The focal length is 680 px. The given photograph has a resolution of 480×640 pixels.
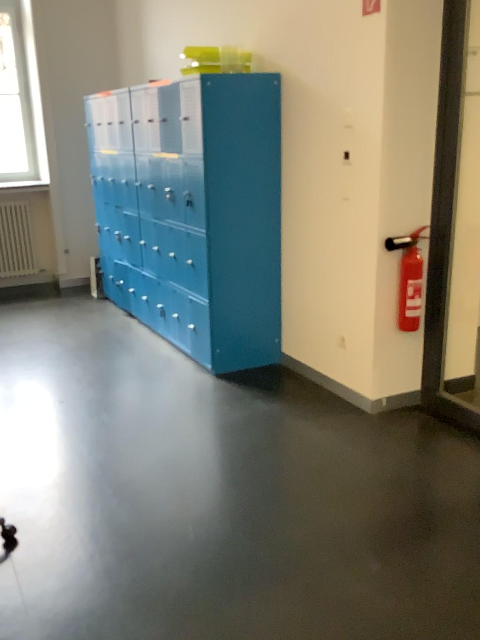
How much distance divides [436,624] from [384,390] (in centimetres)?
169

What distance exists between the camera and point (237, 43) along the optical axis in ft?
14.1

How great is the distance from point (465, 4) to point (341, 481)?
7.60 feet

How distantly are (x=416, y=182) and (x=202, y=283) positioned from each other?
1.38 meters

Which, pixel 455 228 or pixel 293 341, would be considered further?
pixel 293 341

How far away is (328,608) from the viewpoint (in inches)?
85.1

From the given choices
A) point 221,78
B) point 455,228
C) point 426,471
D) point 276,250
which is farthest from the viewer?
point 276,250

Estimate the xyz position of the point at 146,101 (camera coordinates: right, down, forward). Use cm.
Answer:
(-64, -149, 465)

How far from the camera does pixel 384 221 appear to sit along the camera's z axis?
3420mm

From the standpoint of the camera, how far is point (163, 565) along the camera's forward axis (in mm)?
2389

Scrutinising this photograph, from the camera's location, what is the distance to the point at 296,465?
10.2ft

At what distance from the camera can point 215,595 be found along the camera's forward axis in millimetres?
2230

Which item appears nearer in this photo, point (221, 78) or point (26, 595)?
point (26, 595)

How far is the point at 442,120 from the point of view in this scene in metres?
3.38

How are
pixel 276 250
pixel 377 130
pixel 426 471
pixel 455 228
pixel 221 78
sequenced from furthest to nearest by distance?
pixel 276 250 → pixel 221 78 → pixel 455 228 → pixel 377 130 → pixel 426 471

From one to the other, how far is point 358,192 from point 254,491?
1.57 meters

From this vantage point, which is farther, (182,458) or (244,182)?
(244,182)

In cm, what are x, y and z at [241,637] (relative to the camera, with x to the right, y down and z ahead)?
(0, 96, 204)

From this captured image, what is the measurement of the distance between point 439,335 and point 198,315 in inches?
56.6

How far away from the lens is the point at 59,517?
2695mm

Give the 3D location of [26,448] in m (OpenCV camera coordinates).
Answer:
(-1.04, 0.63, 3.28)

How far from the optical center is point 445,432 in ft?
11.2

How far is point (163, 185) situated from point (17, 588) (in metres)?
2.77
